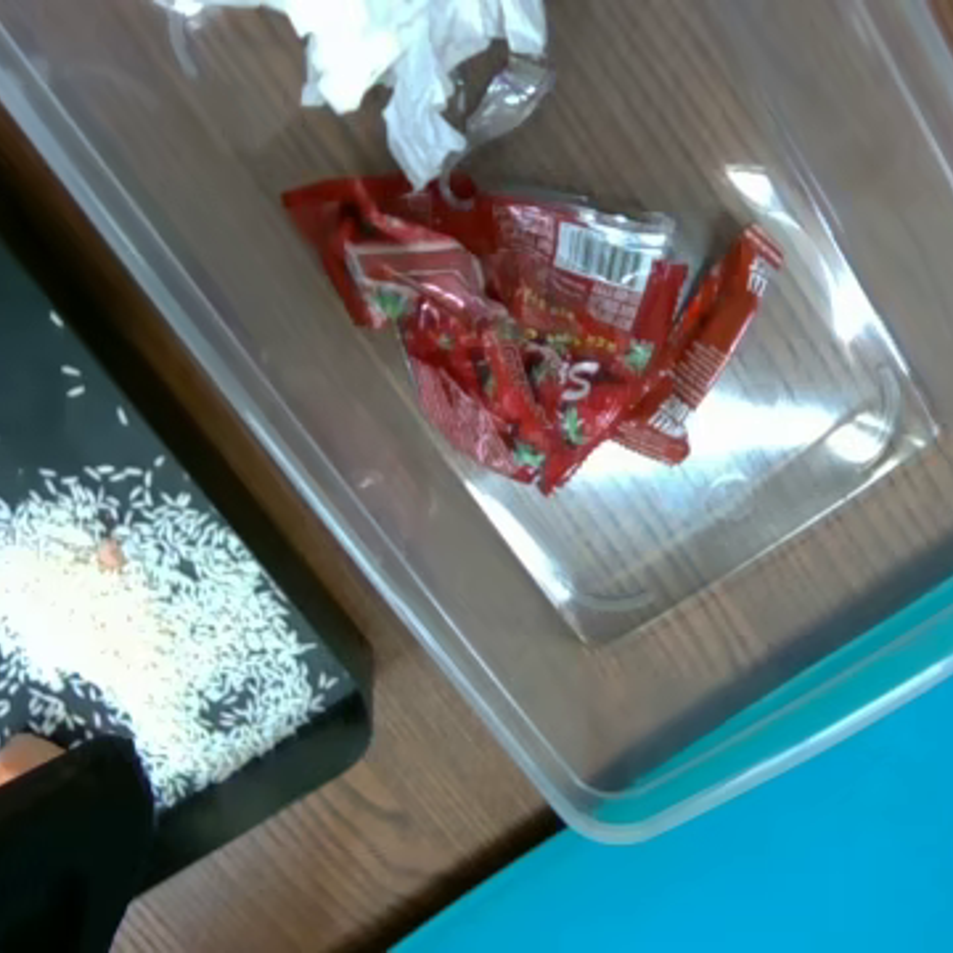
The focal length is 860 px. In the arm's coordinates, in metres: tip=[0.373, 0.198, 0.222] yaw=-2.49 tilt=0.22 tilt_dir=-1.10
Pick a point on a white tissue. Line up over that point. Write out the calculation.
White tissue: pixel (382, 41)
Going straight down, the gripper lands at: (530, 436)
Offset right in the picture ≈ -0.043 m
Offset up in the picture ≈ 0.117 m
Picture right, in the arm's axes = (cos(yaw), sin(yaw)) = (cos(-2.49), sin(-2.49)) = (-0.795, -0.606)
Picture up, in the arm's axes = (-sin(yaw), cos(yaw)) = (0.606, -0.795)
Move = offset right × picture right + offset up × picture up = -0.043 × (-0.795, -0.606) + 0.117 × (0.606, -0.795) = (0.105, -0.067) m
New position = tip + move = (0.373, 0.198) + (0.105, -0.067) = (0.478, 0.131) m
Distance to move = √(0.105² + (-0.067)²) = 0.125 m
Lined up to begin with (within 0.02 m)? 0.125 ≥ 0.02, so no
